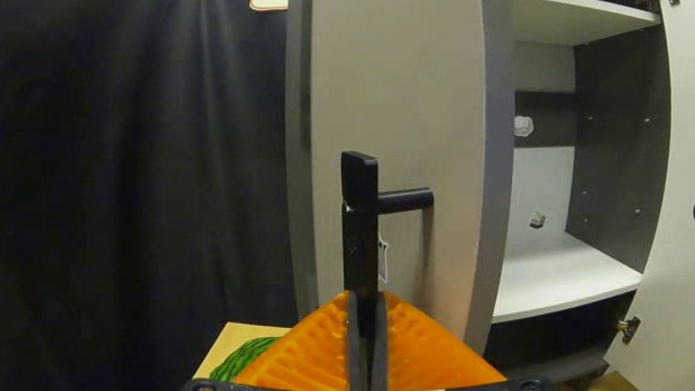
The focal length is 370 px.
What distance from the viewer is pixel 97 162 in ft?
1.841

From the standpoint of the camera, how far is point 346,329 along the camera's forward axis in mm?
121

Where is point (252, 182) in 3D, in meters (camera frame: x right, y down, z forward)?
(-0.211, -0.028, 0.774)

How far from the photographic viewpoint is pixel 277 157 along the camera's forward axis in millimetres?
761

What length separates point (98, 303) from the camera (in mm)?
583

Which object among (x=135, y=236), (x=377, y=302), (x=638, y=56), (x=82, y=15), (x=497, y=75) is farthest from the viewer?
(x=135, y=236)

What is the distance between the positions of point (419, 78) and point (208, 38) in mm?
729

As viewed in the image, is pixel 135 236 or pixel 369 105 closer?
pixel 369 105

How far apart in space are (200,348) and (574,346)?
83.6 cm

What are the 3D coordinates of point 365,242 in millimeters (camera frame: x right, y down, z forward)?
(6, 19, 127)

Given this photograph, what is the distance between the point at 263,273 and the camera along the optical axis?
0.832 m

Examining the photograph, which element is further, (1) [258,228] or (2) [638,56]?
(1) [258,228]

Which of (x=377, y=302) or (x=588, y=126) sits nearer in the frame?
(x=377, y=302)

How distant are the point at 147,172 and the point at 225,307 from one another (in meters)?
0.420

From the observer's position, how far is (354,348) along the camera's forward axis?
0.107 metres

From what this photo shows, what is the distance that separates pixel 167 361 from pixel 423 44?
0.956 meters

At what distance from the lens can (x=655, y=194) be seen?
342 millimetres

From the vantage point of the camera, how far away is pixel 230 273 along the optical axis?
830 mm

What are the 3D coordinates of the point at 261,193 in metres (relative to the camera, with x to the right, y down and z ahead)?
(-0.191, 0.000, 0.781)

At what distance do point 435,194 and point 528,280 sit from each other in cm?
40.3

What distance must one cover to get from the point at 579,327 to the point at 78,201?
919 mm

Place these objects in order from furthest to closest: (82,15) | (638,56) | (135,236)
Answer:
(135,236)
(82,15)
(638,56)

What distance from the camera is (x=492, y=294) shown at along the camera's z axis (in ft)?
0.384
